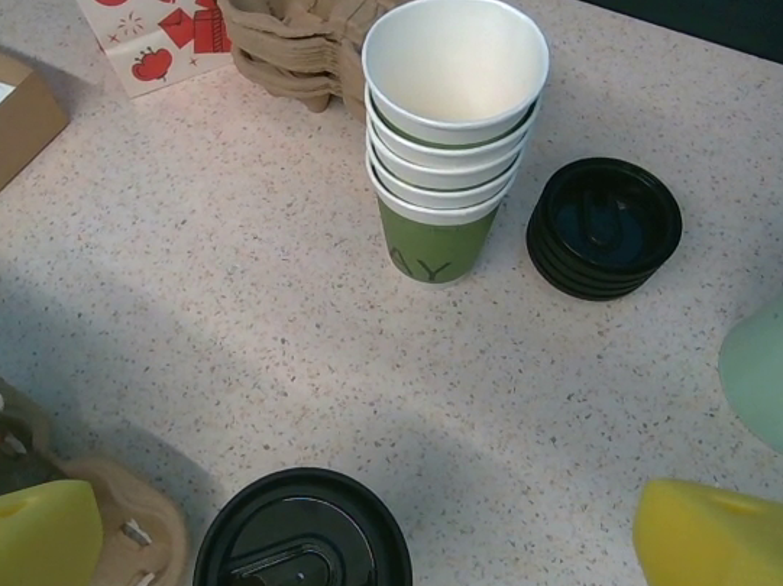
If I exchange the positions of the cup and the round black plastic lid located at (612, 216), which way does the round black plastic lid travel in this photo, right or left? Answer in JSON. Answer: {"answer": "left"}
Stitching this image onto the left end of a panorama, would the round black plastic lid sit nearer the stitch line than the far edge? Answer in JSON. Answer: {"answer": "yes"}
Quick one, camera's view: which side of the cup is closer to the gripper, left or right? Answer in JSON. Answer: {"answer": "left"}
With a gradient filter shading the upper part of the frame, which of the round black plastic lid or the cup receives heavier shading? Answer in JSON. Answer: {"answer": "the cup"}
